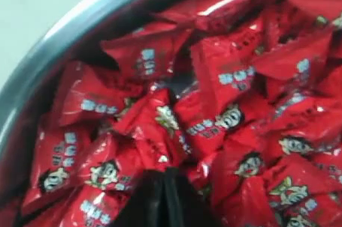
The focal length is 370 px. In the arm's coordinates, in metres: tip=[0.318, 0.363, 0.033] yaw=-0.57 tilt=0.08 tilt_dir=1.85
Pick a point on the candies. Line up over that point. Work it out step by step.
Candies: pixel (265, 82)
Spot straight below the gripper: (165, 169)
Error right in the image ≈ 0.035 m
Error up in the image ≈ 0.031 m
Image right, in the arm's axes = (cos(yaw), sin(yaw)) = (cos(-0.57), sin(-0.57)) = (0.842, -0.540)
Image up, in the arm's axes = (-sin(yaw), cos(yaw)) = (0.540, 0.842)
Move = error right * image right + error up * image up = 0.035 * (0.842, -0.540) + 0.031 * (0.540, 0.842) = (0.046, 0.007) m
New position = tip + move = (0.318, 0.363) + (0.046, 0.007) = (0.364, 0.370) m
Length of the move = sqrt(0.046^2 + 0.007^2) = 0.047 m
Already lined up (within 0.02 m)? 0.047 >= 0.02, so no
